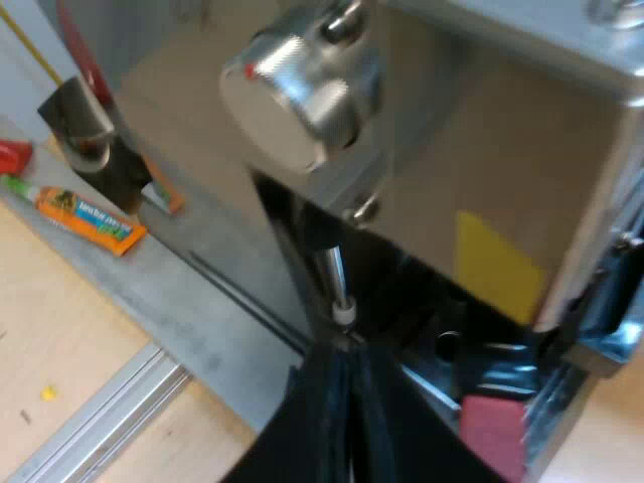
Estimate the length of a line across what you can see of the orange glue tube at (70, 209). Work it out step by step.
True size ≈ 2.3 cm
Opposite edges: (62, 226), (77, 196)
Size in pixels = √((77 − 62)² + (226 − 196)²) = 34 px
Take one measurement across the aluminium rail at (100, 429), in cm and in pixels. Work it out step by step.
True size ≈ 3.7 cm
Opposite edges: (80, 409), (120, 450)
Size in pixels = √((120 − 80)² + (450 − 409)²) = 57 px
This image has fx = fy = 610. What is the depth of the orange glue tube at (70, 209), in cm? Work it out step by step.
Distance from the camera = focal length × true size / size in pixels = 610 × 2.3 / 34 = 41.3 cm
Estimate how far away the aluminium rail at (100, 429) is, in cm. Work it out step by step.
Distance from the camera = focal length × true size / size in pixels = 610 × 3.7 / 57 = 39.6 cm
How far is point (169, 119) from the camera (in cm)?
26.0
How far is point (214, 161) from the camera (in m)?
0.257
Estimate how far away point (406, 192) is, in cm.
17.4
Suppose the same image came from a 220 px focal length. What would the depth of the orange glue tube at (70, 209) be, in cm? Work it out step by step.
Distance from the camera = focal length × true size / size in pixels = 220 × 2.3 / 34 = 14.9 cm
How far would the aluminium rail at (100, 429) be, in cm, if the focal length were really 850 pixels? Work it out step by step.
Distance from the camera = focal length × true size / size in pixels = 850 × 3.7 / 57 = 55.2 cm
